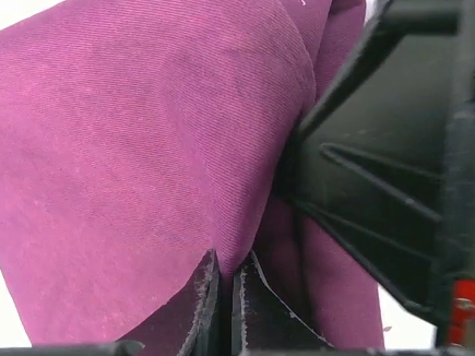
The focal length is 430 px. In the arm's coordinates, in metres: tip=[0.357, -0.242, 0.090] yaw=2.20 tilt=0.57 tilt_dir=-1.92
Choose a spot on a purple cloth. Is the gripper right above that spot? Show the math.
Purple cloth: pixel (115, 127)
Going straight down, the gripper lands at: (235, 253)
Error right in the picture ≈ -0.044 m
Error up in the picture ≈ 0.041 m
Picture right, in the arm's axes = (cos(yaw), sin(yaw)) = (cos(2.20), sin(2.20)) = (-0.589, 0.808)
Picture up, in the arm's axes = (-sin(yaw), cos(yaw)) = (-0.808, -0.589)
Move = error right × picture right + error up × picture up = -0.044 × (-0.589, 0.808) + 0.041 × (-0.808, -0.589) = (-0.007, -0.060) m
Target = tip + move = (0.357, -0.242) + (-0.007, -0.060) = (0.350, -0.302) m
Length of the move = √((-0.007)² + (-0.060)²) = 0.060 m
Lined up (within 0.02 m)? 0.060 ≥ 0.02, so no
